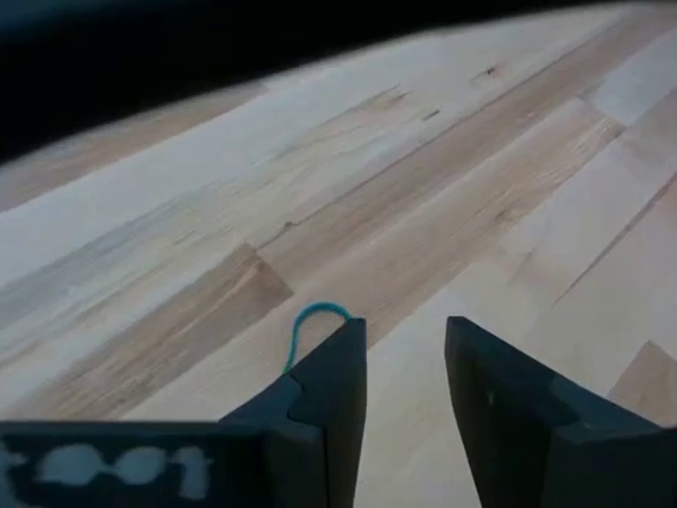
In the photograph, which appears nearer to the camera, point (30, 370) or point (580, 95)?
point (30, 370)

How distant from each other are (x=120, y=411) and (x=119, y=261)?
0.243 ft

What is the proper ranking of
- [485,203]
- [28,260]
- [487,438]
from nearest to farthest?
1. [487,438]
2. [28,260]
3. [485,203]

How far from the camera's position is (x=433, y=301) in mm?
222

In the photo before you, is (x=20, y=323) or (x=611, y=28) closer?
(x=20, y=323)

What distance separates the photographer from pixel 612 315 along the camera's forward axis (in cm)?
22.2

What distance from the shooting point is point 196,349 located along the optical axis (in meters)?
0.203

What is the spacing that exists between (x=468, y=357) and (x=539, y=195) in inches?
8.36

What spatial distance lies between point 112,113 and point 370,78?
170 mm

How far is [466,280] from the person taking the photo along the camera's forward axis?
23.0 cm

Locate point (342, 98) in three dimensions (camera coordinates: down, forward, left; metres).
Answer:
(-0.105, 0.310, -0.003)

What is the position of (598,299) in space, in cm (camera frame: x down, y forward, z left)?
(2.4, 22.6, -13.5)

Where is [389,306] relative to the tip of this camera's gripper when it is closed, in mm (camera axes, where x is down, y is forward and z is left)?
(5, 111, -7)

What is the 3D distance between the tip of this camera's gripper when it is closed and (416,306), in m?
0.113

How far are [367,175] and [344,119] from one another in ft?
0.171

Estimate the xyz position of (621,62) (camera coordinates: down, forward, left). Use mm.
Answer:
(-158, 361, -234)

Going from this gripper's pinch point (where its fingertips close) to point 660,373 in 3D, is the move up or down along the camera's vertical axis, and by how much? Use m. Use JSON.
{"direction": "down", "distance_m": 0.036}

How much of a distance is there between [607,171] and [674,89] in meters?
0.136

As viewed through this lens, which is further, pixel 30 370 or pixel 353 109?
pixel 353 109

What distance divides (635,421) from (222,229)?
0.211m

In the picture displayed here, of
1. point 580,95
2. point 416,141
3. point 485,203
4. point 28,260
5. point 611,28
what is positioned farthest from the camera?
point 611,28

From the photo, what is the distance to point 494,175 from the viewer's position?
275 mm

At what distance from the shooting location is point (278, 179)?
10.38 inches

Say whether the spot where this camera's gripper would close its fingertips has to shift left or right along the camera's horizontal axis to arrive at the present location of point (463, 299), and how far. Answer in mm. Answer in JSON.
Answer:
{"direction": "right", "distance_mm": 44}

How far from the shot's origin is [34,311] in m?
0.210

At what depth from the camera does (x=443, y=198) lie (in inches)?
10.30

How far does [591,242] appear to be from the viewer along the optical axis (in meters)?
0.249
